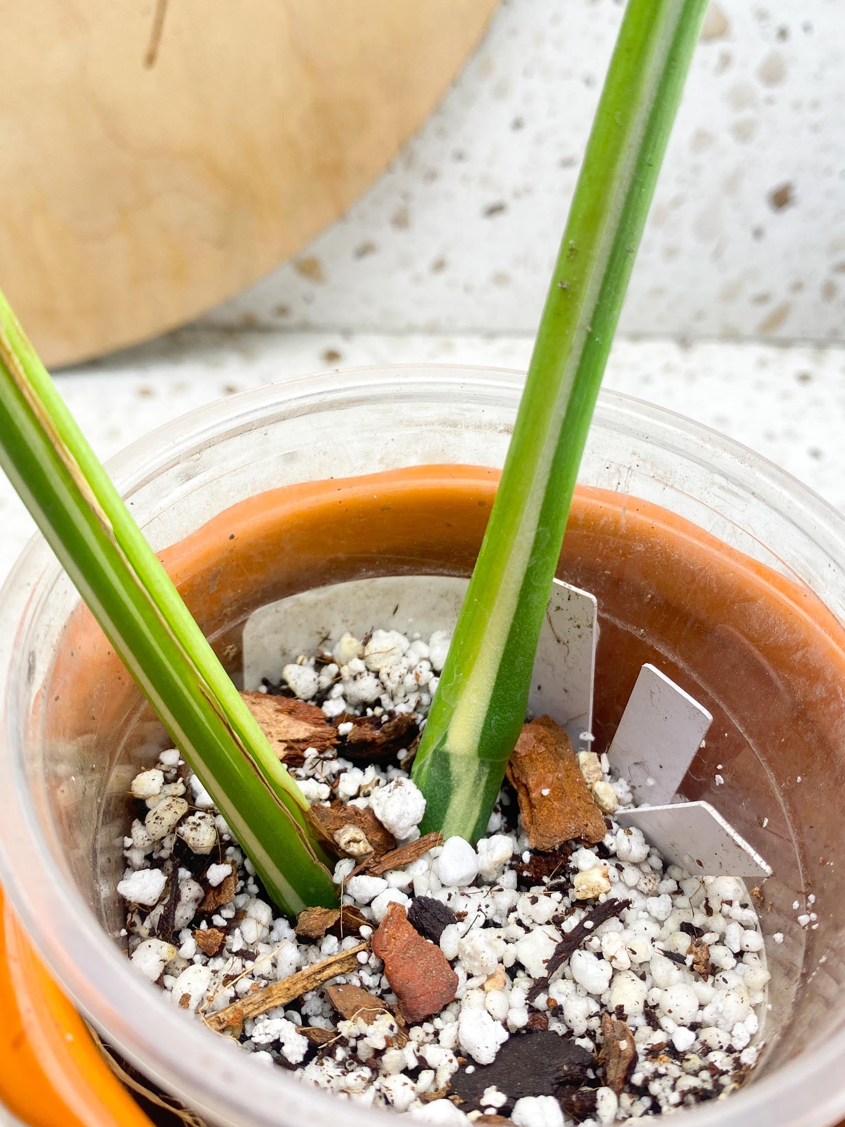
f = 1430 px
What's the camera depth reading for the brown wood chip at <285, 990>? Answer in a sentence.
That's 167 millimeters.

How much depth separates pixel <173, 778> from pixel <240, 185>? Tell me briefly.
By about 76 millimeters.

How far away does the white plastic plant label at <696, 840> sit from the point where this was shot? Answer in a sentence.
It's 180 millimeters away.

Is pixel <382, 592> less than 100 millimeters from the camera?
no

